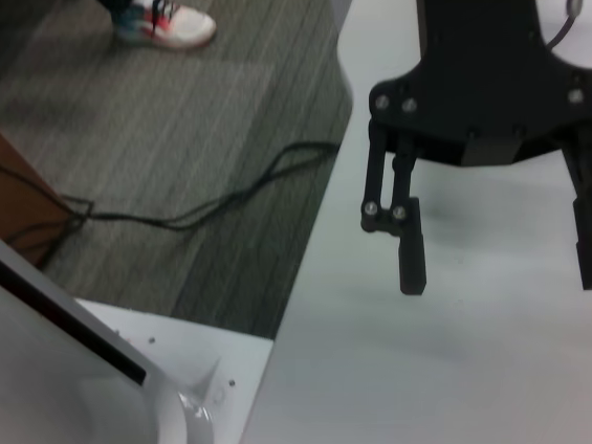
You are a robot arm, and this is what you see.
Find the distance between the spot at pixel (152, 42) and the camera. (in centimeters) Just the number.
159.0
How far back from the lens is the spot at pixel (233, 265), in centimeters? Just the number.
118.4
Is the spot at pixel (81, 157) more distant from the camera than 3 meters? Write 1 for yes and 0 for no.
0
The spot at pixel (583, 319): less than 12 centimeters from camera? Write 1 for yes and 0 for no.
0
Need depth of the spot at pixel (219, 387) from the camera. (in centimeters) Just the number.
81.2
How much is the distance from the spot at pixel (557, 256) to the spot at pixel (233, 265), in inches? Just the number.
36.7
